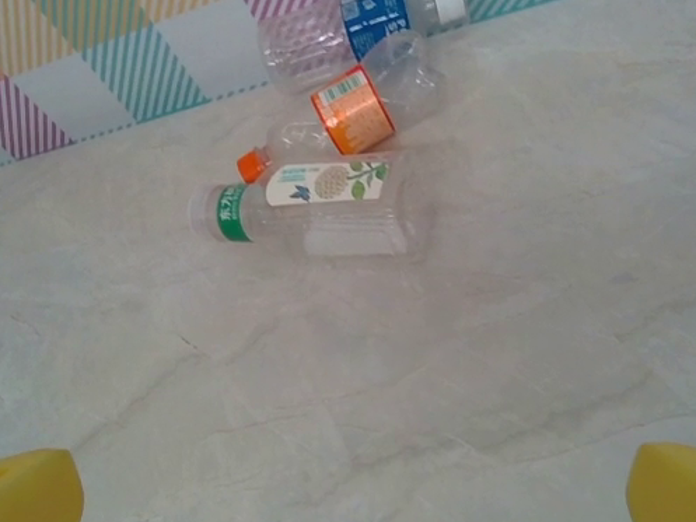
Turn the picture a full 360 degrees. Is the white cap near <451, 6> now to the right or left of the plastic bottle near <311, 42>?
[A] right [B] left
A
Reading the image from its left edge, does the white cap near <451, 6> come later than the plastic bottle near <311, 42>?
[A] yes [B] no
A
